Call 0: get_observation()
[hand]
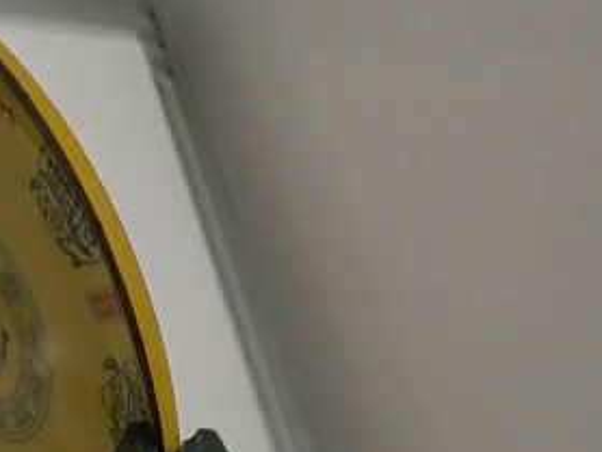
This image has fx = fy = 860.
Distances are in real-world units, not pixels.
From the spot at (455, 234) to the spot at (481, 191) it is three centimetres.
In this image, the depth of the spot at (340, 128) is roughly sixty centimetres.
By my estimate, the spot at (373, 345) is fifty-eight centimetres from the camera.
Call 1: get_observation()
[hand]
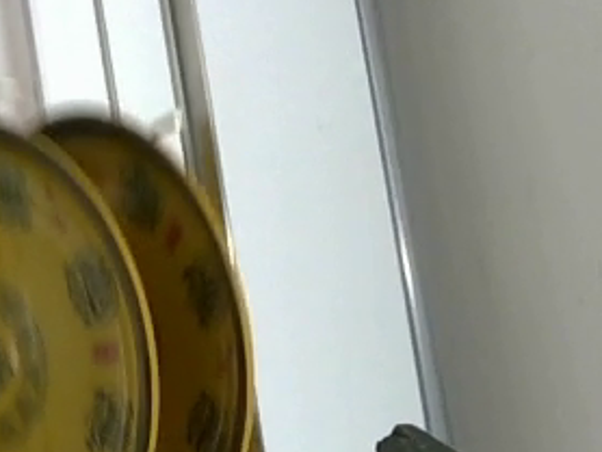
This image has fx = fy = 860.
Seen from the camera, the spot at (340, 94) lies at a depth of fifty centimetres.
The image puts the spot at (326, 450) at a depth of forty-five centimetres.
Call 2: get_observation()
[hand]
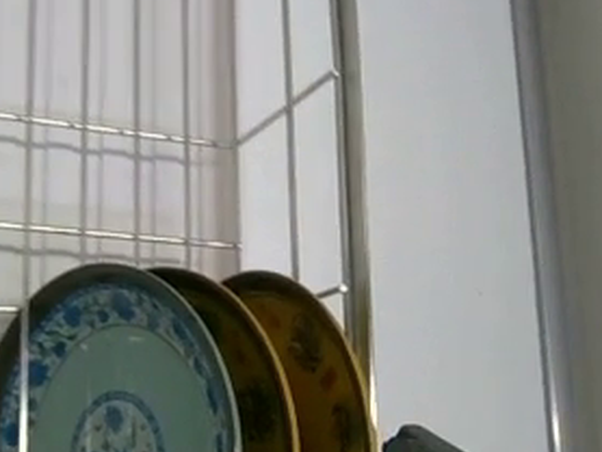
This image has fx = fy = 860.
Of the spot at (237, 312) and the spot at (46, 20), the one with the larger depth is the spot at (46, 20).
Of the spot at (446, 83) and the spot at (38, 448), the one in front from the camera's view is the spot at (38, 448).
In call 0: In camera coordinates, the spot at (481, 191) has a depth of fifty-two centimetres.
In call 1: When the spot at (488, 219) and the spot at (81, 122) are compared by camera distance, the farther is the spot at (488, 219).
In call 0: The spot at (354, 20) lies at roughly fifty-nine centimetres from the camera.
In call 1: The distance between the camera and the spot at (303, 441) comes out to forty-four centimetres.
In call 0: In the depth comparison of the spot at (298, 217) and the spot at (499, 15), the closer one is the spot at (499, 15).
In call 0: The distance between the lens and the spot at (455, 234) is fifty-three centimetres.
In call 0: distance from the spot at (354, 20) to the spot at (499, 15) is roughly eleven centimetres
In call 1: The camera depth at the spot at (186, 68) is twenty-six centimetres.
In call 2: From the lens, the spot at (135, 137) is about forty-four centimetres away.
